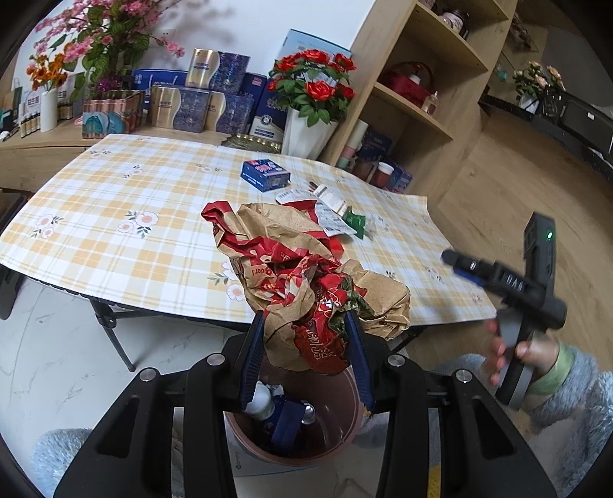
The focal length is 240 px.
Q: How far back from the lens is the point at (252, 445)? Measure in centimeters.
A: 26.2
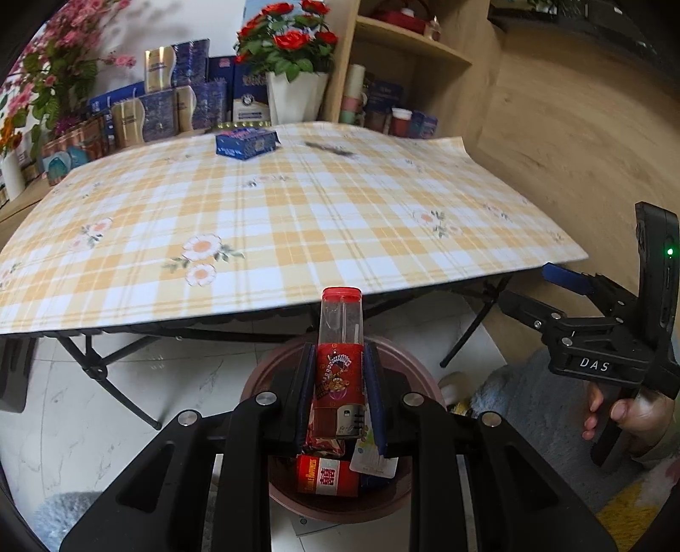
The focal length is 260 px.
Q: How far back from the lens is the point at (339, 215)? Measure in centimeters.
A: 28.9
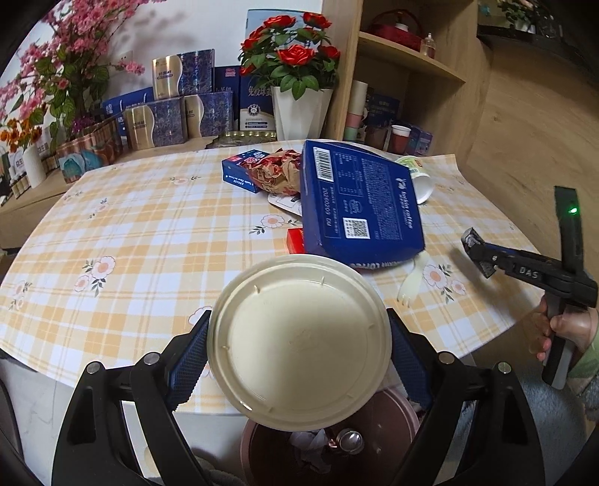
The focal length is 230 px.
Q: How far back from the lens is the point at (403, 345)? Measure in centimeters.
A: 8.7
